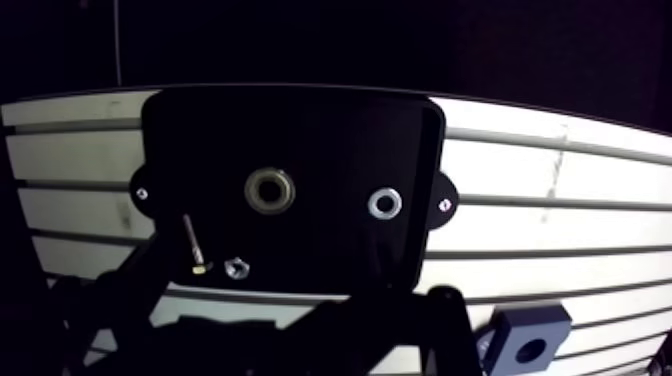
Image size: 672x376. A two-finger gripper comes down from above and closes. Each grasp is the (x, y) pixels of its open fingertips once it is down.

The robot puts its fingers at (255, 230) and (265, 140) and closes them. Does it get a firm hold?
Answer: Yes

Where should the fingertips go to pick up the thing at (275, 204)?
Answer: [[245, 146], [294, 229]]

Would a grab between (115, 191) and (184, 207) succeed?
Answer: No

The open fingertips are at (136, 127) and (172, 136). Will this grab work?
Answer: Yes

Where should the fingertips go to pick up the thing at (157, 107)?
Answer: [[133, 137], [175, 149]]

